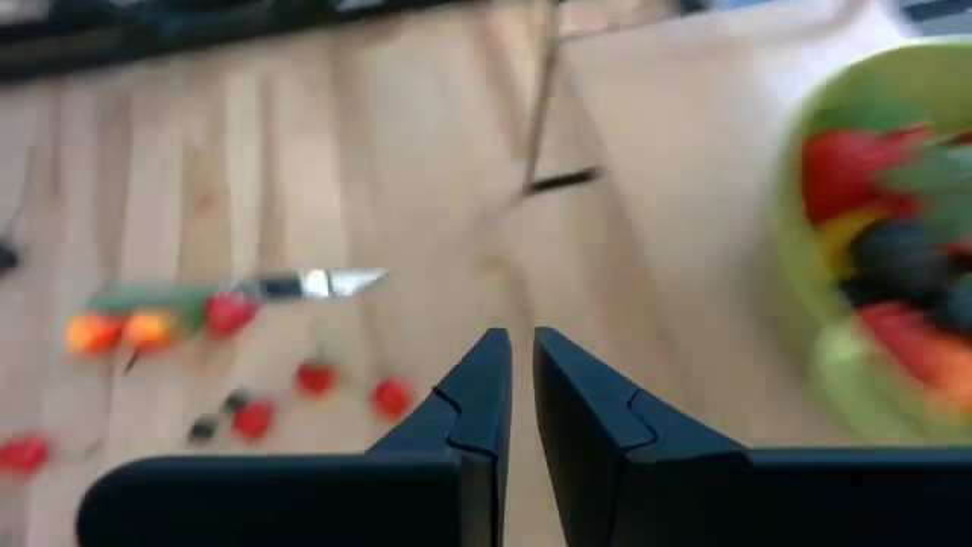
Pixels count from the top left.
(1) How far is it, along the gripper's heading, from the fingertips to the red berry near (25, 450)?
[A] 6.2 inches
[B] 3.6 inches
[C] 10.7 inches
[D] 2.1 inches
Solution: A
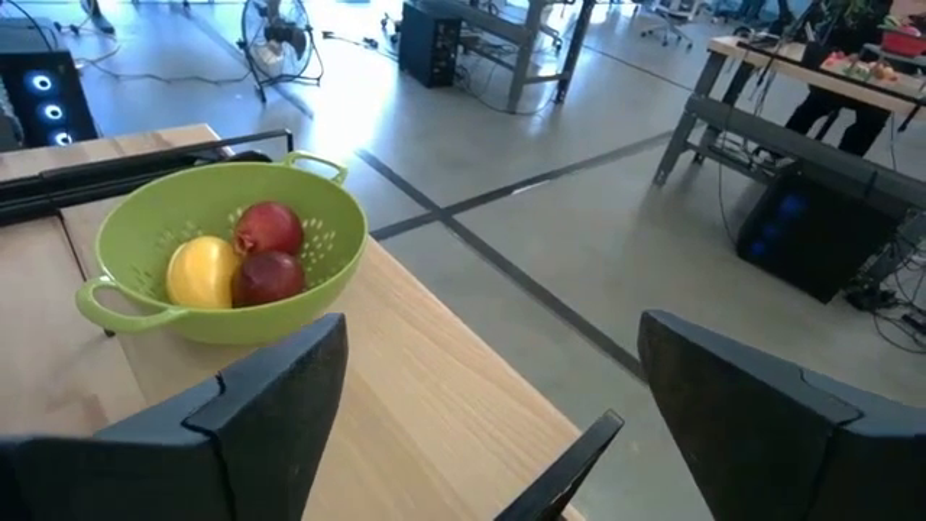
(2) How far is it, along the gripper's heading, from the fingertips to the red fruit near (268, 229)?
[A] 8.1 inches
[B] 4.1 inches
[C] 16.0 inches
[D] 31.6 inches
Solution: A
